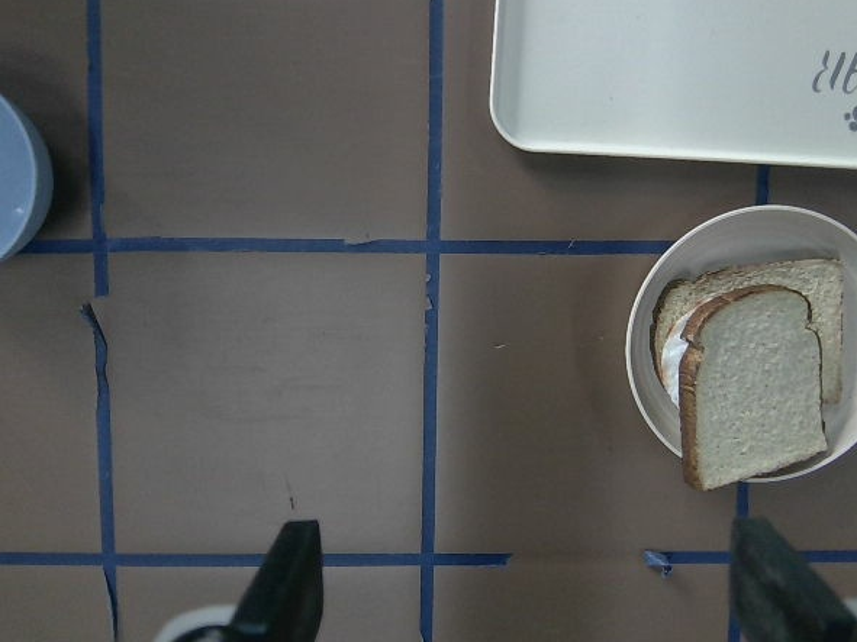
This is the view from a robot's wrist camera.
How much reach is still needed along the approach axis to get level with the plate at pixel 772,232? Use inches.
about 12.5 inches

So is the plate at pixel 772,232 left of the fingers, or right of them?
right

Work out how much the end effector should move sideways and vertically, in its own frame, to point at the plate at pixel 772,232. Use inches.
right: 7.9 inches, up: 2.7 inches

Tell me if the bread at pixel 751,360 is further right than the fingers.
yes

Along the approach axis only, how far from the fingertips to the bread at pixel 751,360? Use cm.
about 29.6 centimeters

